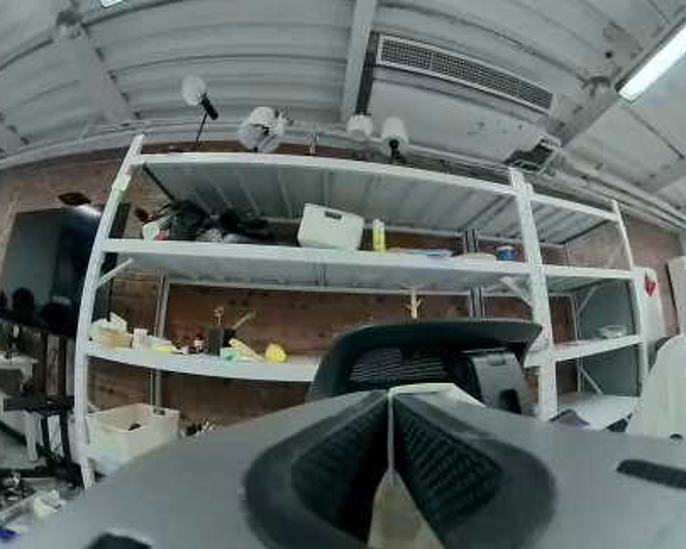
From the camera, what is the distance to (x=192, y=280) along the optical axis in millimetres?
1471

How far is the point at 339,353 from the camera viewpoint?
23.6 centimetres

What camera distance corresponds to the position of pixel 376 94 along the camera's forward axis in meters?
1.362

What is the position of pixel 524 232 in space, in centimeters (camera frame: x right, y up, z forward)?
(85.9, 20.0, 102.1)

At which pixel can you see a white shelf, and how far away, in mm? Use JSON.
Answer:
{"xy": [334, 258], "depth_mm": 941}

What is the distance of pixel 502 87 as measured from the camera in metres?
1.172

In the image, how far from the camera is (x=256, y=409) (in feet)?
4.505

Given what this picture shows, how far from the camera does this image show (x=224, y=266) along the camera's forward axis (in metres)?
1.098

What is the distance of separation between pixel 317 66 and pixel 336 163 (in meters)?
1.080

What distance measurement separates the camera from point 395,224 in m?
1.629

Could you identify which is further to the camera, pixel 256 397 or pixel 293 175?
pixel 256 397

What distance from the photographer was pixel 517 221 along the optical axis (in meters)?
1.424

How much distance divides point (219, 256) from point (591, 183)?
3003mm

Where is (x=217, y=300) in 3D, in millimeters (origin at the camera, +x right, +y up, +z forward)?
(-757, -158, 1500)

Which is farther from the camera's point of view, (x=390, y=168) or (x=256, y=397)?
(x=256, y=397)

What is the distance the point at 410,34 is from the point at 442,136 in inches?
28.82

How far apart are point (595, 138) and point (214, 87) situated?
3.382 m

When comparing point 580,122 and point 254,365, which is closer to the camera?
point 254,365
